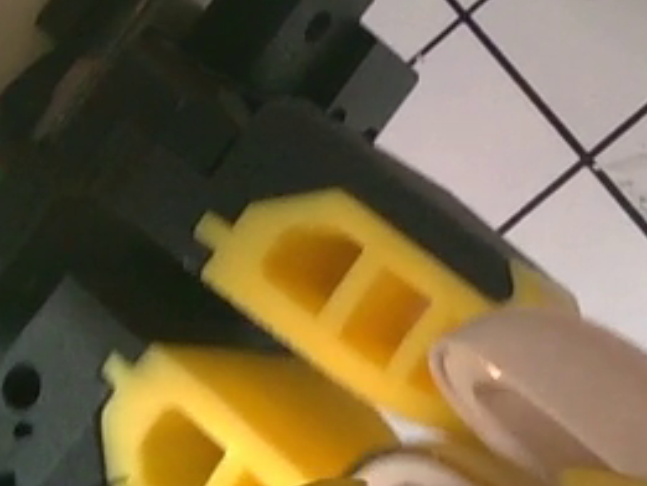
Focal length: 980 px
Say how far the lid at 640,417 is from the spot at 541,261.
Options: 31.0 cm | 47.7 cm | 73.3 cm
31.0 cm
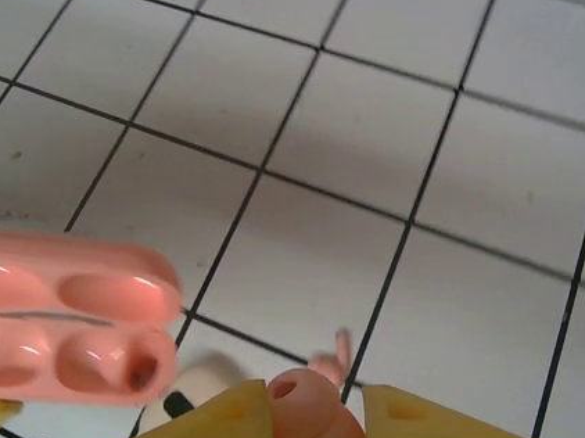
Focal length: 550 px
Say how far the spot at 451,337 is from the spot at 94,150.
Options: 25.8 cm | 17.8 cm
25.8 cm
